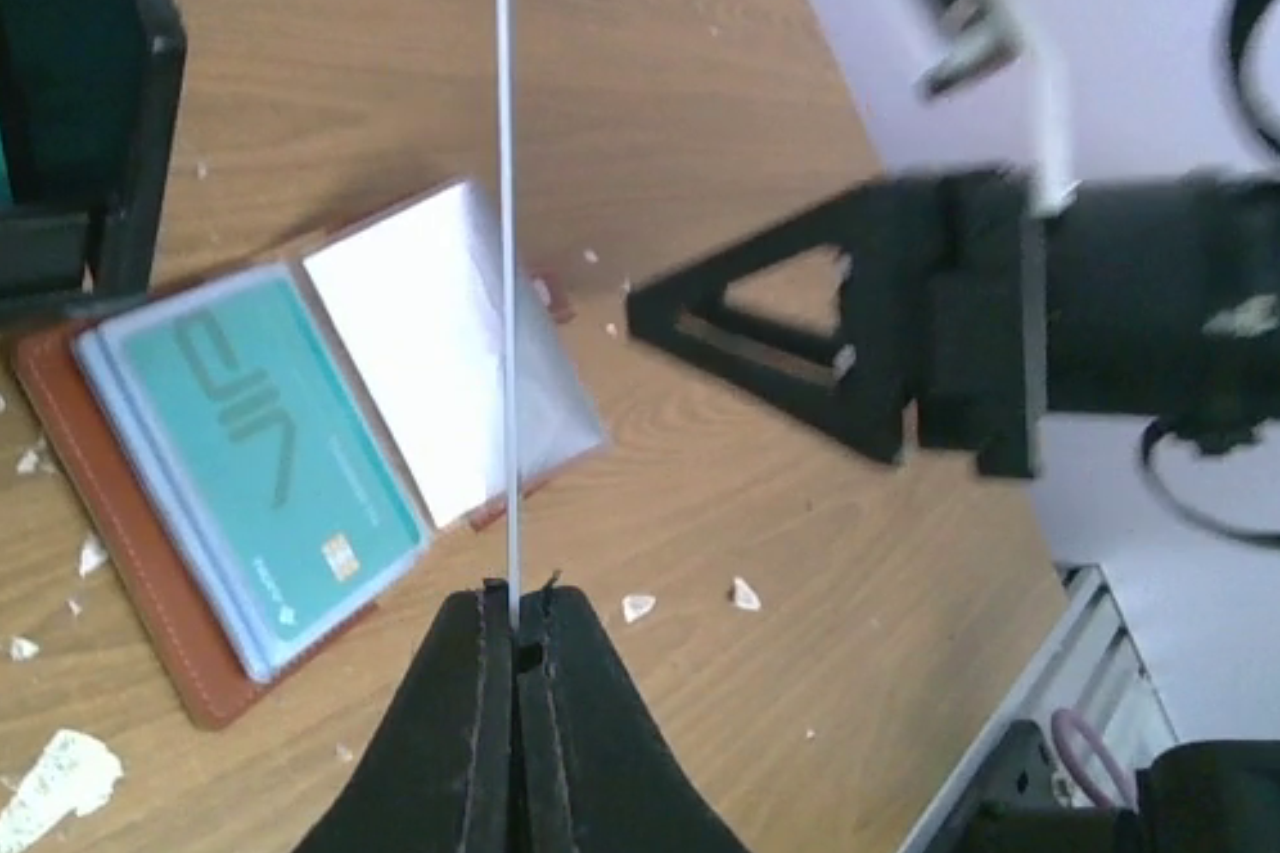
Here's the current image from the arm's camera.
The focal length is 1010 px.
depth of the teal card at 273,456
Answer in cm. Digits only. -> 26.4
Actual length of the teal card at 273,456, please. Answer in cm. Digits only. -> 9.4
